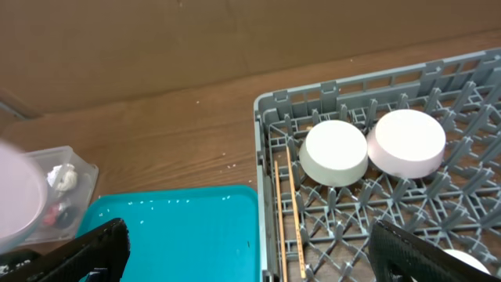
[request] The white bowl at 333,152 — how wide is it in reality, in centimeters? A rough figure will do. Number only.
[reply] 11
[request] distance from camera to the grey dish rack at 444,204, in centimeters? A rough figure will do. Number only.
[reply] 40
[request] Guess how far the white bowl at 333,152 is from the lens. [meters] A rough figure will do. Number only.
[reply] 0.41
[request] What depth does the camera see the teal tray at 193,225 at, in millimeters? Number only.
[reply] 504
